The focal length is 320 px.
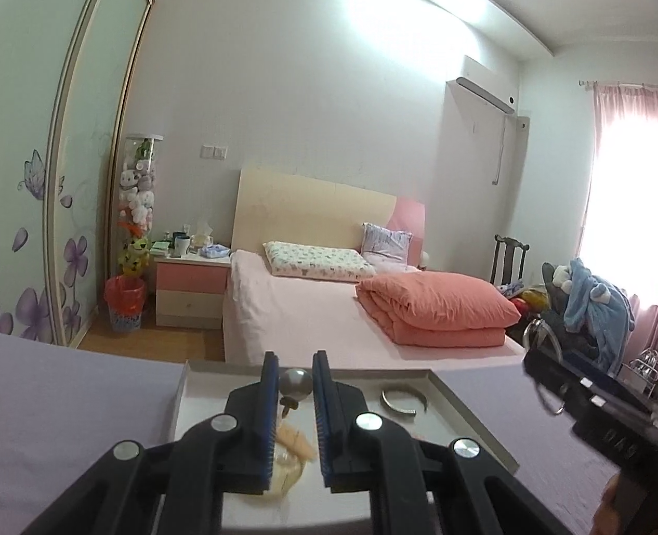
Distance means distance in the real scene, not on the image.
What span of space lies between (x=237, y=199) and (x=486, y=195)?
2265 millimetres

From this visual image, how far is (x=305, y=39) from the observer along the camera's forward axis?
1.889 meters

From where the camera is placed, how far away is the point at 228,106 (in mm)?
1869

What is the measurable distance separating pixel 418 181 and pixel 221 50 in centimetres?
180.1

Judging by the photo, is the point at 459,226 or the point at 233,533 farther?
the point at 459,226

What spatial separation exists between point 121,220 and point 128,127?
653 mm

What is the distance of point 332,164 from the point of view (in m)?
2.215

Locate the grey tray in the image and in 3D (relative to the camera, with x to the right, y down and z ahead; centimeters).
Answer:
(473, 420), at (17.6, 17.7, 32.0)

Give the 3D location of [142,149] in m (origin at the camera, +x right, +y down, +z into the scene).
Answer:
(-1.113, -0.740, 1.609)

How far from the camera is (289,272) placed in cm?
178.7

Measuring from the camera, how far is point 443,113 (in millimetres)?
2394

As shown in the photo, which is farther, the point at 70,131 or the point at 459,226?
the point at 459,226

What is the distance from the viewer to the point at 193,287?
5.795ft

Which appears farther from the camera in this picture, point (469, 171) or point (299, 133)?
point (469, 171)

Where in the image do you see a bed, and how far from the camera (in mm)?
[323, 303], 1527 mm

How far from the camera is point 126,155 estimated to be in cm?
160.0

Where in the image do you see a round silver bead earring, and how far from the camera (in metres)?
(295, 382), 0.115 metres

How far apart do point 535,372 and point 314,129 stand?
7.267 feet

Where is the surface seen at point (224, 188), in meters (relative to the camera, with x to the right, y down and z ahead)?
(-0.686, -0.536, 2.013)

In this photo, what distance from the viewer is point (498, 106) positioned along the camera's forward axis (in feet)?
8.092
